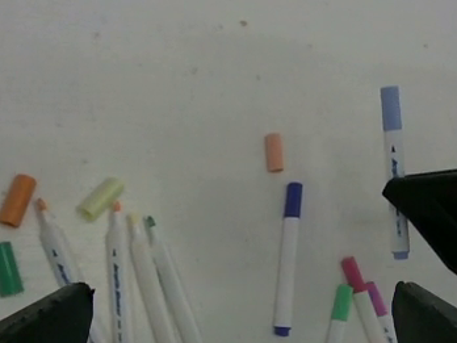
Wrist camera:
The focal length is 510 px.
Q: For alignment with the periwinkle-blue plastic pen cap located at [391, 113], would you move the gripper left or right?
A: Right.
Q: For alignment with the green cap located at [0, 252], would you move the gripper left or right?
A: Left.
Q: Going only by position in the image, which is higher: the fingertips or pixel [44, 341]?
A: The fingertips.
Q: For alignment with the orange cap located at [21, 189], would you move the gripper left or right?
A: Left.
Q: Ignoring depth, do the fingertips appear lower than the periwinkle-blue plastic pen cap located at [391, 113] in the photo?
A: Yes.
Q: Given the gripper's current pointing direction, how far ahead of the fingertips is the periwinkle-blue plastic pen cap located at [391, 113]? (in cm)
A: About 20.9 cm.
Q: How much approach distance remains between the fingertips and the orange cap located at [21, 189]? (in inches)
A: About 4.9 in.
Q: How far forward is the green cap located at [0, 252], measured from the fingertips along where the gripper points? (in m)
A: About 0.092 m.
